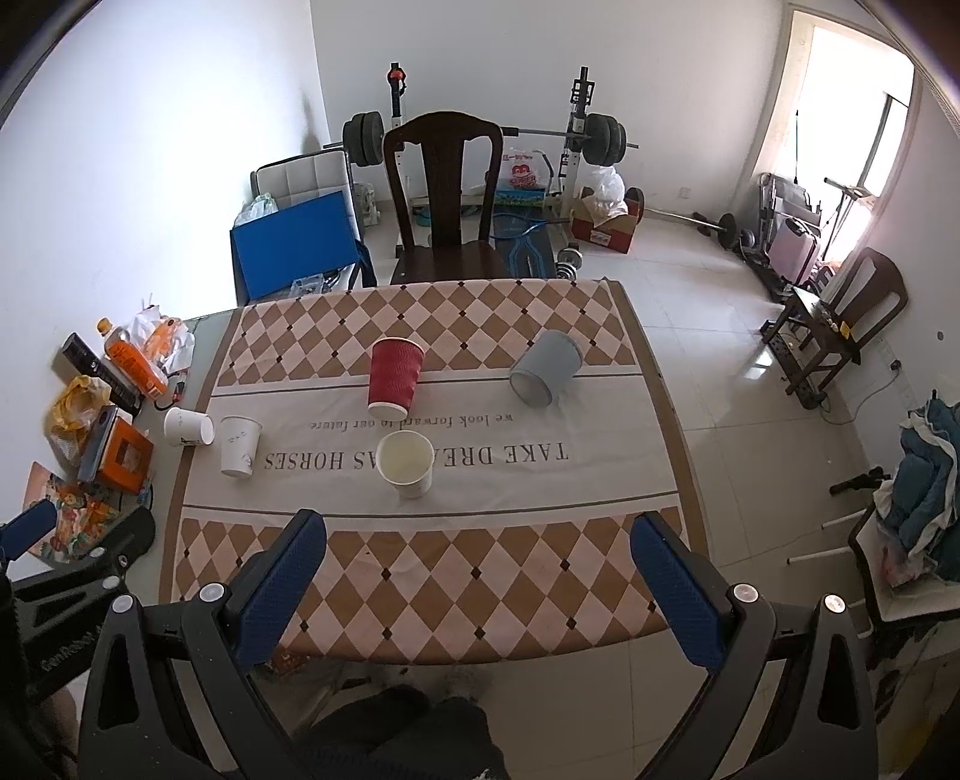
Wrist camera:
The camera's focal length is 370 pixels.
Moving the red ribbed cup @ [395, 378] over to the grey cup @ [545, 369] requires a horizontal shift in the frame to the right.
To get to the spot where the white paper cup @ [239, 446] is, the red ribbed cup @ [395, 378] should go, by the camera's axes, 25.1 centimetres left, 10.3 centimetres down and 5.1 centimetres back.
